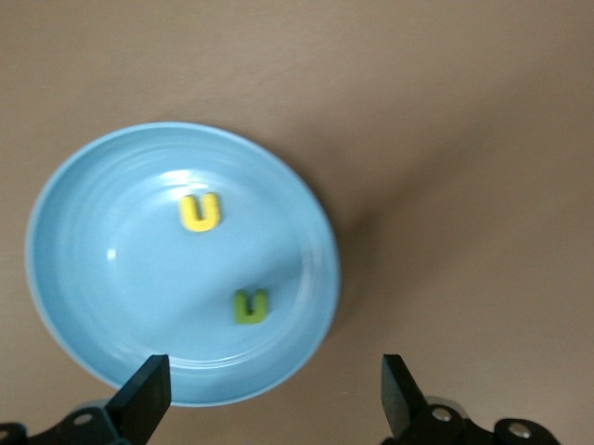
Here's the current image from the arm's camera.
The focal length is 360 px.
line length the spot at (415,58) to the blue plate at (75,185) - 0.224 metres
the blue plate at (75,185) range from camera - 0.221 metres
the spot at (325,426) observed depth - 0.294 metres
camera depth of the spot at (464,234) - 0.250 metres
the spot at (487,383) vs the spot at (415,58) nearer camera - the spot at (415,58)
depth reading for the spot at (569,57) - 0.219 metres
